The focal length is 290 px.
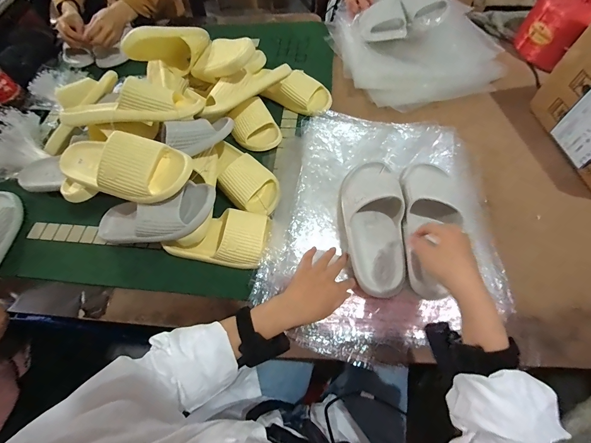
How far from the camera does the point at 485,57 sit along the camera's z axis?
0.702m

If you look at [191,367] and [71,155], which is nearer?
[191,367]

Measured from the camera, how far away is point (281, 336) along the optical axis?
0.445m

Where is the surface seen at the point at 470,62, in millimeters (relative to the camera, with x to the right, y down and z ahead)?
(426, -387, 702)

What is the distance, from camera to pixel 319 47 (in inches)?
31.69

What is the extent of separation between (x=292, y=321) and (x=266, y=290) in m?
0.090

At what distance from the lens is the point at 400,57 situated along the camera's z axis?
0.733 meters

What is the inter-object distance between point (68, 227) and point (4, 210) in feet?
0.441

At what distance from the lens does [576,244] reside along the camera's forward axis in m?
0.509

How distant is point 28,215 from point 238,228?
18.70 inches

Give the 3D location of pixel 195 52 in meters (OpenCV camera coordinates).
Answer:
(-0.237, -0.400, 0.680)

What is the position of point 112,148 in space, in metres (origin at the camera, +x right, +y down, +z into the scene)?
(-0.295, -0.118, 0.464)

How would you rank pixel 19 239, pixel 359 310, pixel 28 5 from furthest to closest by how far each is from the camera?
pixel 28 5, pixel 19 239, pixel 359 310

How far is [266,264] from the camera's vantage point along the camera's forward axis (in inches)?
20.17

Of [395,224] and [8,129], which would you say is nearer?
[395,224]

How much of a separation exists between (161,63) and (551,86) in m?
0.876

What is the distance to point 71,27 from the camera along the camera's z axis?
30.86 inches

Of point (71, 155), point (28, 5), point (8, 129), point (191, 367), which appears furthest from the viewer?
point (28, 5)

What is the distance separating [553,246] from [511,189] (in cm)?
13.4

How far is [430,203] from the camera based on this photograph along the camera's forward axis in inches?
20.46

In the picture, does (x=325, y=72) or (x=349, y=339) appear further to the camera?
(x=325, y=72)

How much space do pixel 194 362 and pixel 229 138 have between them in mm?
470

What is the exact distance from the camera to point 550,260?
0.518 meters
